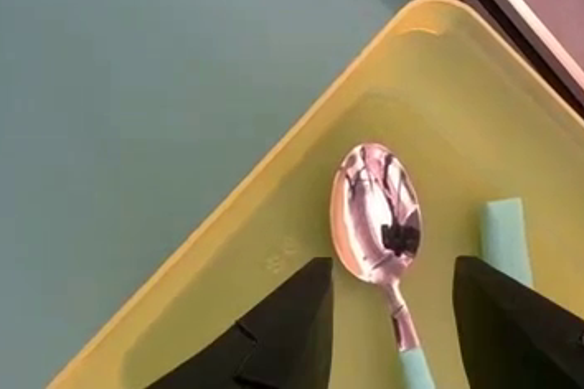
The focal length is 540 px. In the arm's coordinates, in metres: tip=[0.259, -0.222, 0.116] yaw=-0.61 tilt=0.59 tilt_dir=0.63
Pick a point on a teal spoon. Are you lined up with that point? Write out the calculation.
Teal spoon: at (390, 254)
Where the gripper would land: (320, 298)
Gap right in the image ≈ 0.020 m
Gap up in the image ≈ 0.015 m
Image right, in the arm's axes = (cos(yaw), sin(yaw)) = (cos(-0.61), sin(-0.61)) = (0.820, -0.573)
Image up, in the arm's axes = (-sin(yaw), cos(yaw)) = (0.573, 0.820)
Move = gap right × image right + gap up × image up = 0.020 × (0.820, -0.573) + 0.015 × (0.573, 0.820) = (0.025, 0.001) m
Goal = tip + move = (0.259, -0.222) + (0.025, 0.001) = (0.284, -0.221) m
Length of the move = √(0.025² + 0.001²) = 0.025 m
Lined up (within 0.02 m)? 0.025 ≥ 0.02, so no
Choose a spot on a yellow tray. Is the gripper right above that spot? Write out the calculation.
Yellow tray: at (573, 233)
Where the gripper would land: (320, 298)
Gap right in the image ≈ 0.113 m
Gap up in the image ≈ 0.029 m
Image right, in the arm's axes = (cos(yaw), sin(yaw)) = (cos(-0.61), sin(-0.61)) = (0.820, -0.573)
Image up, in the arm's axes = (-sin(yaw), cos(yaw)) = (0.573, 0.820)
Move = gap right × image right + gap up × image up = 0.113 × (0.820, -0.573) + 0.029 × (0.573, 0.820) = (0.109, -0.041) m
Goal = tip + move = (0.259, -0.222) + (0.109, -0.041) = (0.368, -0.263) m
Length of the move = √(0.109² + (-0.041)²) = 0.116 m
Lined up (within 0.02 m)? 0.116 ≥ 0.02, so no
